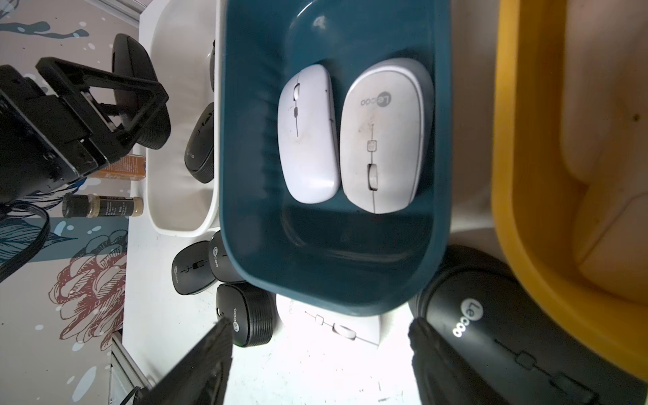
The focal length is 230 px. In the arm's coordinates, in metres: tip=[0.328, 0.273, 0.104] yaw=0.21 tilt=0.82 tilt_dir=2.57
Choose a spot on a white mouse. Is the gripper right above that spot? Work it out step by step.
White mouse: at (307, 134)
Going straight down, the gripper lands at: (349, 313)
Offset right in the picture ≈ -0.059 m
Offset up in the picture ≈ 0.107 m
Picture right, in the arm's axes = (cos(yaw), sin(yaw)) = (cos(0.21), sin(0.21)) = (0.978, 0.208)
Picture up, in the arm's axes = (-sin(yaw), cos(yaw)) = (-0.208, 0.978)
Move = offset right * picture right + offset up * picture up = -0.059 * (0.978, 0.208) + 0.107 * (-0.208, 0.978) = (-0.080, 0.092) m
New position = tip + move = (0.328, 0.273) + (-0.080, 0.092) = (0.248, 0.365) m
Distance to move = sqrt((-0.080)^2 + 0.092^2) = 0.122 m
Lined up (within 0.02 m)? 0.122 >= 0.02, so no
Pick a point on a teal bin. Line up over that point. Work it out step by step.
Teal bin: at (349, 260)
Going straight down, the gripper lands at: (349, 313)
Offset right in the picture ≈ -0.033 m
Offset up in the picture ≈ 0.013 m
Picture right, in the arm's axes = (cos(yaw), sin(yaw)) = (cos(0.21), sin(0.21)) = (0.978, 0.208)
Picture up, in the arm's axes = (-sin(yaw), cos(yaw)) = (-0.208, 0.978)
Move = offset right * picture right + offset up * picture up = -0.033 * (0.978, 0.208) + 0.013 * (-0.208, 0.978) = (-0.035, 0.006) m
New position = tip + move = (0.328, 0.273) + (-0.035, 0.006) = (0.293, 0.279) m
Distance to move = sqrt((-0.035)^2 + 0.006^2) = 0.036 m
Lined up before the move (within 0.02 m)? 0.036 >= 0.02, so no
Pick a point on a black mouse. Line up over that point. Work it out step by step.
Black mouse: at (192, 276)
Going straight down, the gripper lands at: (349, 313)
Offset right in the picture ≈ -0.252 m
Offset up in the picture ≈ -0.027 m, after correcting for the viewing angle (in raw pixels, the point is above the landing spot)
Picture right, in the arm's axes = (cos(yaw), sin(yaw)) = (cos(0.21), sin(0.21)) = (0.978, 0.208)
Picture up, in the arm's axes = (-sin(yaw), cos(yaw)) = (-0.208, 0.978)
Move = offset right * picture right + offset up * picture up = -0.252 * (0.978, 0.208) + (-0.027) * (-0.208, 0.978) = (-0.241, -0.079) m
New position = tip + move = (0.328, 0.273) + (-0.241, -0.079) = (0.087, 0.194) m
Distance to move = sqrt((-0.241)^2 + (-0.079)^2) = 0.254 m
Lined up before the move (within 0.02 m)? 0.254 >= 0.02, so no
